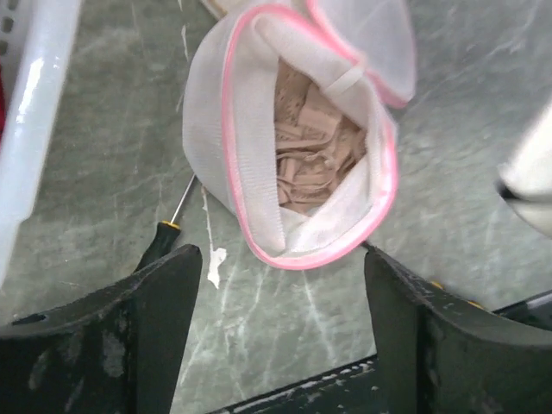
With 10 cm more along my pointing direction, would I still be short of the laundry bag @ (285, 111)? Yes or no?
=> Yes.
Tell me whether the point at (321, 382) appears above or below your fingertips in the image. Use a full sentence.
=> In the image, the point at (321, 382) is below the fingertips.
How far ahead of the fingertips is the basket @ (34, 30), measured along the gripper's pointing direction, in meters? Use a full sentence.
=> Along the gripper's pointing direction, the basket @ (34, 30) lies ahead of the fingertips by 0.087 m.
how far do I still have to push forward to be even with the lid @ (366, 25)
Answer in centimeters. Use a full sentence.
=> Along the tool axis, the lid @ (366, 25) sits beyond the tool tip by 28.9 cm.
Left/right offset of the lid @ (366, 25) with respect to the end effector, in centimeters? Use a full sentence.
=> The lateral move that lines the hand up with the lid @ (366, 25) is 7.2 cm to the right.
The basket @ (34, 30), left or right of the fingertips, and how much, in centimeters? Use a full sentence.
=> The left-right offset of the basket @ (34, 30) with respect to the end effector is 11.4 cm to the left.
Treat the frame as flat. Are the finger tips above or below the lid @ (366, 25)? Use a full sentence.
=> The finger tips appear below the lid @ (366, 25) in the frame.
